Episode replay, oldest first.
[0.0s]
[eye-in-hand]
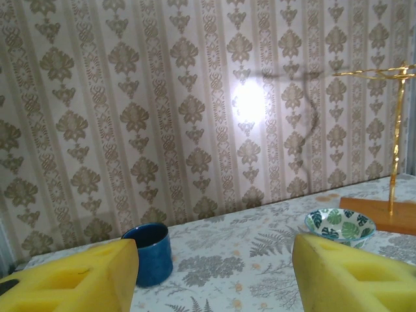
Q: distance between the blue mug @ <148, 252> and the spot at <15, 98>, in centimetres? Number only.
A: 44.3
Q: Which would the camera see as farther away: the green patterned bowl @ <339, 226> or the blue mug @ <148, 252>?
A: green patterned bowl
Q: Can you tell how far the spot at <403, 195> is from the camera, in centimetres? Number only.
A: 67.8
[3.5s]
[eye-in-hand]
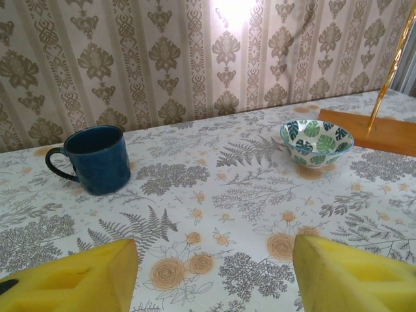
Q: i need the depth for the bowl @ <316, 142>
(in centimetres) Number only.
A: 49.2
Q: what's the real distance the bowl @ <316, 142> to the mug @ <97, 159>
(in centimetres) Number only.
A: 39.4
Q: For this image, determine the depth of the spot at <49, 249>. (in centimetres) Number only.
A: 33.0
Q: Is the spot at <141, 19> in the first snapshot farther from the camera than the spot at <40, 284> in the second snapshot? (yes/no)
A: yes
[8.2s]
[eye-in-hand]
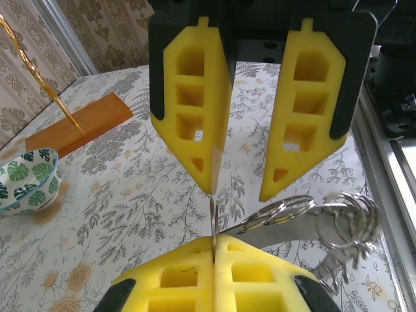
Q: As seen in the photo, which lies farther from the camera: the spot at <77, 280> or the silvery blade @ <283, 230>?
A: spot at <77, 280>
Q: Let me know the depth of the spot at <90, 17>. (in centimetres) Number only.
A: 69.7
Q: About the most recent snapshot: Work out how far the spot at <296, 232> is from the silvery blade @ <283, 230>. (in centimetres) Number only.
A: 0.7
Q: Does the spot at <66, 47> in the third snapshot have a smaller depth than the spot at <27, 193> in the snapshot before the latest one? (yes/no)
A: no
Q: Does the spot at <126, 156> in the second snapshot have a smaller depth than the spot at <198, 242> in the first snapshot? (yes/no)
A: yes
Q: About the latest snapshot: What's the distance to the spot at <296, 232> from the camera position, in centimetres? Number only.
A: 12.9
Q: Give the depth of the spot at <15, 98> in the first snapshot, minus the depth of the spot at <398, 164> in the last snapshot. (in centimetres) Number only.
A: 25.8
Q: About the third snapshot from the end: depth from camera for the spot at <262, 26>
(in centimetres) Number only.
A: 63.5
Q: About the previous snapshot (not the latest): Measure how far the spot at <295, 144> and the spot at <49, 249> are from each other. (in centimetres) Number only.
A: 43.6
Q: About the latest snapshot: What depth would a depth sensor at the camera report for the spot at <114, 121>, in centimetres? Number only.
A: 50.3
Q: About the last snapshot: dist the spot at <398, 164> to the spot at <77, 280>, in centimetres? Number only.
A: 38.6
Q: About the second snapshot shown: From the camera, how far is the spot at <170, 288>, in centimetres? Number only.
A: 28.3
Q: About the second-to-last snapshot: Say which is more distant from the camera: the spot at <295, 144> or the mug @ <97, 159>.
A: spot at <295, 144>
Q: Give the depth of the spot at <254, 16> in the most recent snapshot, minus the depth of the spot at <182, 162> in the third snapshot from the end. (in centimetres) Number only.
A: -55.4
